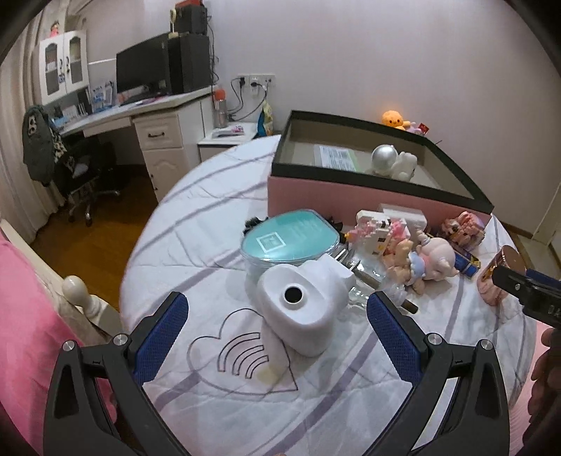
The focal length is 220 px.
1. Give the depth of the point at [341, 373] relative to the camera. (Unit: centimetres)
Looks like 11.0 centimetres.
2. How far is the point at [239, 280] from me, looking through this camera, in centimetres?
About 16.0 centimetres from the camera.
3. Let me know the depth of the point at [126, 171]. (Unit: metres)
The depth is 1.763 metres.
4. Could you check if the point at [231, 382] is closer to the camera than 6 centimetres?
No.
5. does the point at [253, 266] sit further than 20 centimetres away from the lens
No.
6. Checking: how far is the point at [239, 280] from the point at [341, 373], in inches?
approx 3.9 inches
